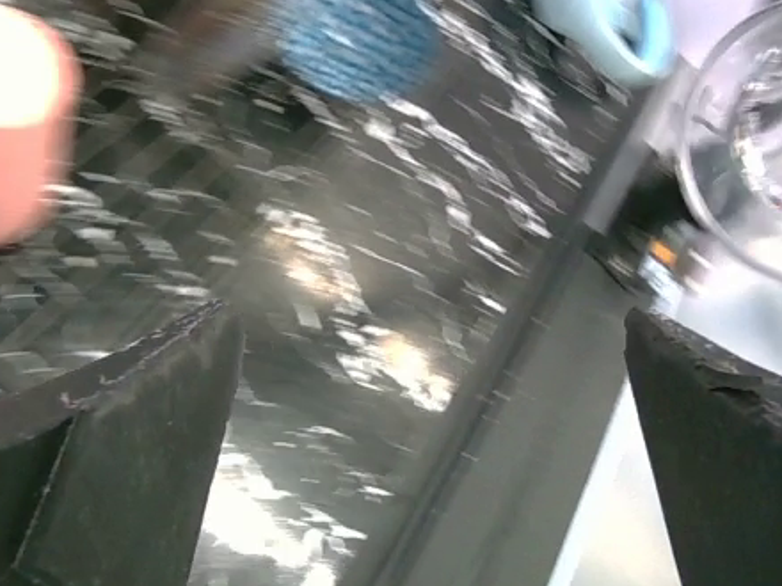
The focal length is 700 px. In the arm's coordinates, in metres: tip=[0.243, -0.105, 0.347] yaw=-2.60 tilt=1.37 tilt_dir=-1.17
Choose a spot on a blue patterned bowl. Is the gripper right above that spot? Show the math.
Blue patterned bowl: pixel (358, 27)
Going straight down, the gripper lands at: (116, 476)
Error right in the picture ≈ 0.089 m
Error up in the picture ≈ 0.322 m
Picture right, in the arm's axes = (cos(yaw), sin(yaw)) = (cos(-2.60), sin(-2.60)) = (-0.857, -0.516)
Picture up, in the arm's axes = (-sin(yaw), cos(yaw)) = (0.516, -0.857)
Move = error right × picture right + error up × picture up = 0.089 × (-0.857, -0.516) + 0.322 × (0.516, -0.857) = (0.090, -0.322) m
Goal = tip + move = (0.243, -0.105) + (0.090, -0.322) = (0.333, -0.427) m
Distance to move = √(0.090² + (-0.322)²) = 0.334 m
Lined up (within 0.02 m)? 0.334 ≥ 0.02, so no
